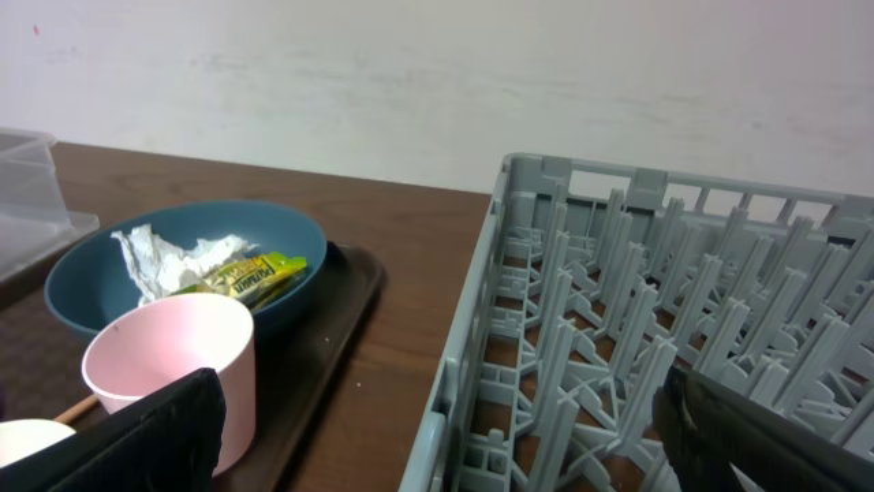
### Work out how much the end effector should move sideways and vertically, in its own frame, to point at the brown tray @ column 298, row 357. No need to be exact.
Move 102 mm left and 143 mm down.

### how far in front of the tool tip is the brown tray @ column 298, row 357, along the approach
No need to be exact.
About 193 mm, forward only.

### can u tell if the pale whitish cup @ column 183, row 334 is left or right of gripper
Left!

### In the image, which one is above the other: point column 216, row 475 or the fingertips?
In the image, the fingertips are above point column 216, row 475.

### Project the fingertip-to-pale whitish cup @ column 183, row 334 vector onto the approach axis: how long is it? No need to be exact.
That'd be 132 mm.

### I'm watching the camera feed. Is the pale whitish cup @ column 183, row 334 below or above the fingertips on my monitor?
The pale whitish cup @ column 183, row 334 appears above the fingertips in the photo.

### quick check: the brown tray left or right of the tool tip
Left, I think.

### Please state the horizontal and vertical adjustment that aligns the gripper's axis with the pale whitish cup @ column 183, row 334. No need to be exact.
It's 142 mm left and 78 mm down.

